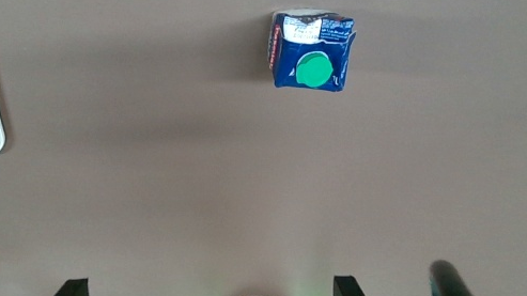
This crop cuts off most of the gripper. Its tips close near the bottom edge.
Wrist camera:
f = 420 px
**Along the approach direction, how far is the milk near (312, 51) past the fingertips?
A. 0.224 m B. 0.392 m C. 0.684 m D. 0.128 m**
A

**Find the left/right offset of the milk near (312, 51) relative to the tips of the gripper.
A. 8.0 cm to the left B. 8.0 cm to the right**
B

